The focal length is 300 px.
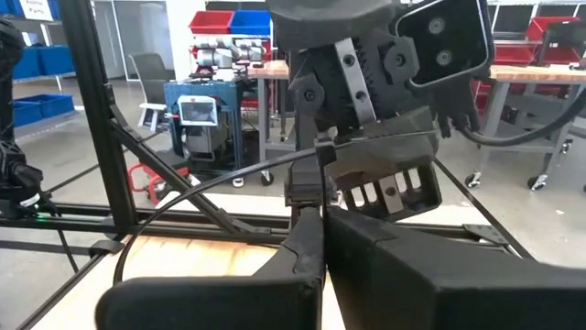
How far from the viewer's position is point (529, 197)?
247.6 centimetres

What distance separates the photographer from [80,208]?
2.125 ft

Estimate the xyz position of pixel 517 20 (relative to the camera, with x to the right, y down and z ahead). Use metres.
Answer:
(2.862, -1.870, 3.749)

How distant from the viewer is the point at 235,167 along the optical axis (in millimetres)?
2622

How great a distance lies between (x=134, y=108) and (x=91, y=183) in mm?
1360

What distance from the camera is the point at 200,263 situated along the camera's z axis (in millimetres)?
523

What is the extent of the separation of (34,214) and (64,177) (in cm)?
244.3

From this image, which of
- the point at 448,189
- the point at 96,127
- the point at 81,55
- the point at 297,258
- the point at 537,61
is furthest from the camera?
the point at 537,61

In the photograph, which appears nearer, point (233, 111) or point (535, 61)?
point (233, 111)

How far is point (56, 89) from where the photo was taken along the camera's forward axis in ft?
13.017

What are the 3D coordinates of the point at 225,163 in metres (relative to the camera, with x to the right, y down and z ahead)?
(-0.608, -0.029, 2.633)

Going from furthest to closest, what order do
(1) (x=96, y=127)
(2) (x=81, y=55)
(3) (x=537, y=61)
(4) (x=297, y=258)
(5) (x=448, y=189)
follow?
(3) (x=537, y=61) > (5) (x=448, y=189) > (1) (x=96, y=127) > (2) (x=81, y=55) > (4) (x=297, y=258)

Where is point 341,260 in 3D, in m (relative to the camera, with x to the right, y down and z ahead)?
(0.014, 0.027, 0.087)

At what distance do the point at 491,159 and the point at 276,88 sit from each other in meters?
2.460

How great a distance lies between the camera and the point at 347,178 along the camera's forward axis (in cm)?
16.9

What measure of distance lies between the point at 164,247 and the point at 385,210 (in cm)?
49.5

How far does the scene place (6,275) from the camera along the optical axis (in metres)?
1.584

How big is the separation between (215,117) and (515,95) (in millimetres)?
3154

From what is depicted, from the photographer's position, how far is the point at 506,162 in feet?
10.346

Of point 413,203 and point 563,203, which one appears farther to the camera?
point 563,203

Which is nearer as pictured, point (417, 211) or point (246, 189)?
point (417, 211)

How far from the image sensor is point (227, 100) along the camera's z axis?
2322 mm

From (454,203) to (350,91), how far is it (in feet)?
8.378
